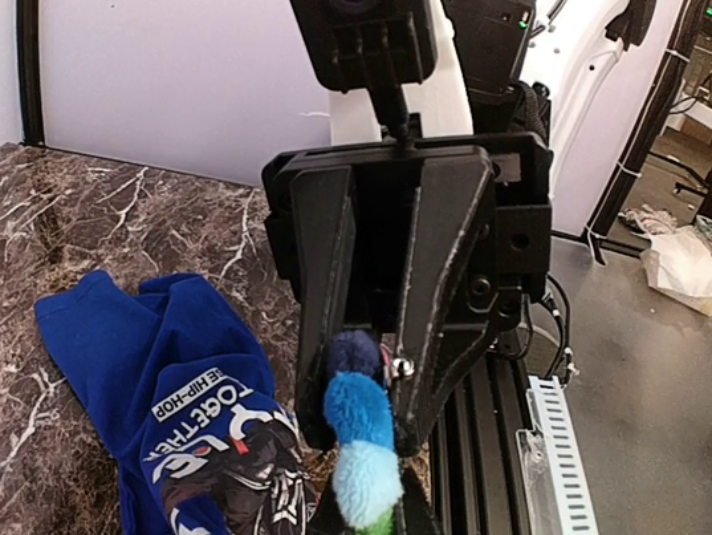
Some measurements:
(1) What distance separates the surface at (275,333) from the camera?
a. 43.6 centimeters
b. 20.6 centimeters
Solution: a. 43.6 centimeters
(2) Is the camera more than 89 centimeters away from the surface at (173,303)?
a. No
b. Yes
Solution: a. No
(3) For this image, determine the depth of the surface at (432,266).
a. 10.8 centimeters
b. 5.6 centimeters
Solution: a. 10.8 centimeters
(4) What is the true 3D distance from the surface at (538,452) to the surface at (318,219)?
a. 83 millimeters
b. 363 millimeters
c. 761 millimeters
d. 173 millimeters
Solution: b. 363 millimeters
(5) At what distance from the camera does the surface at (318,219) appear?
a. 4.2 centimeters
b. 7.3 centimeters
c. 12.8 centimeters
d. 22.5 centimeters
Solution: c. 12.8 centimeters
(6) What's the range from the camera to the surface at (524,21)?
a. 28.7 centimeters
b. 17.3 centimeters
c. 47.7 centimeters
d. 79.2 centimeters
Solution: b. 17.3 centimeters
